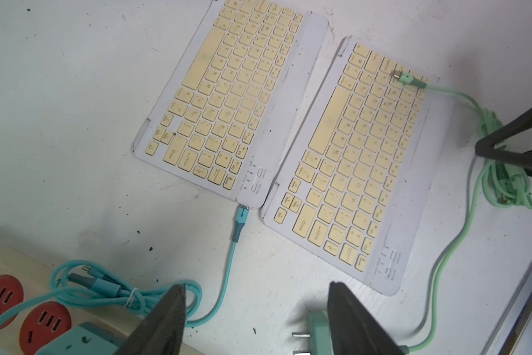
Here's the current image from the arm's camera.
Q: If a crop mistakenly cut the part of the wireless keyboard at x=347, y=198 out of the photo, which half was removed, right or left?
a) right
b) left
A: a
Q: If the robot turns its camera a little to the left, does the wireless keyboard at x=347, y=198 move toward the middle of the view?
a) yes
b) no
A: b
